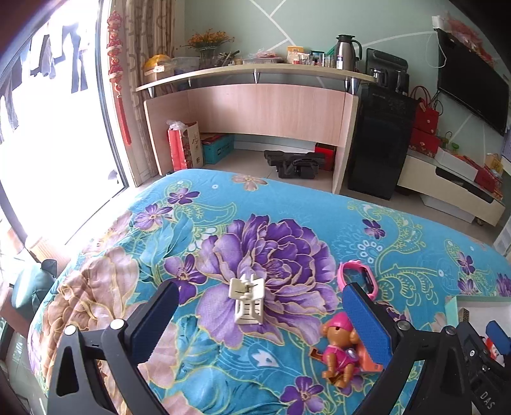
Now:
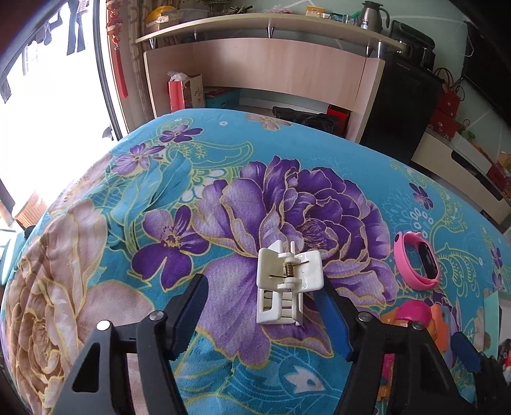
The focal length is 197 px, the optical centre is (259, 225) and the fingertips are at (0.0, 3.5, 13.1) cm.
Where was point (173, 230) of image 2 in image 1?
[184, 270]
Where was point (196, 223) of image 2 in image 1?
[198, 265]
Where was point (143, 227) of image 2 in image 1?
[164, 268]
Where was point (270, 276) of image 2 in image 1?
[236, 292]
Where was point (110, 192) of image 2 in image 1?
[136, 243]
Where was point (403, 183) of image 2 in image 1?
[356, 221]
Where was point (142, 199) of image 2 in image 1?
[161, 249]
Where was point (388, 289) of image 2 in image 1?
[328, 303]
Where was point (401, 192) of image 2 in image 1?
[353, 228]
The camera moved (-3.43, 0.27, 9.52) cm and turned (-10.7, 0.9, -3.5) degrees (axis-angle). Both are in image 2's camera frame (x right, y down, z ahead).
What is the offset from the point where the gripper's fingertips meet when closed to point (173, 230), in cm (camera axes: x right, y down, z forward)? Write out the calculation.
Match in image 1: (184, 270)
Lens distortion: small
Without the rotation = (184, 270) rotated by (10.7, -0.9, 3.5) degrees = (181, 228)
Shift in x = 181 − 173 = 8 px, too small to triangulate
Depth by eye ≈ 15.4 cm
Right of the camera ≈ -7.2 cm
Down from the camera ≈ 0.5 cm
From the fingertips = (right, down, depth) − fingertips = (-7.2, 0.5, 15.4) − (0.0, 3.5, 13.1) = (-7.2, -3.0, 2.3) cm
Between the fingers? no
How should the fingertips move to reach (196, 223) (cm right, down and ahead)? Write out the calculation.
Match in image 1: (198, 265)
Lens distortion: small
Without the rotation = (198, 265) rotated by (10.7, -0.9, 3.5) degrees = (195, 224)
Shift in x = 195 − 196 = -1 px, too small to triangulate
Depth by eye ≈ 16.1 cm
Right of the camera ≈ -5.4 cm
Down from the camera ≈ -0.1 cm
From the fingertips = (right, down, depth) − fingertips = (-5.4, -0.1, 16.1) − (0.0, 3.5, 13.1) = (-5.4, -3.6, 3.0) cm
Between the fingers? no
